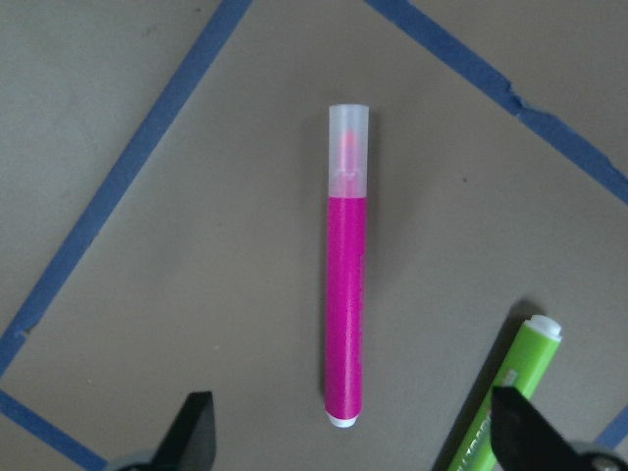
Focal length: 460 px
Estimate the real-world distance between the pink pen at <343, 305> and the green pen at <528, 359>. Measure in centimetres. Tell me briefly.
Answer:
Roughly 8 centimetres.
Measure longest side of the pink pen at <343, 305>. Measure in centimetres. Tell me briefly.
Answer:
Approximately 13 centimetres.
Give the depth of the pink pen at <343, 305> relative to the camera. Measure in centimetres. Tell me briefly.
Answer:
Looks like 19 centimetres.
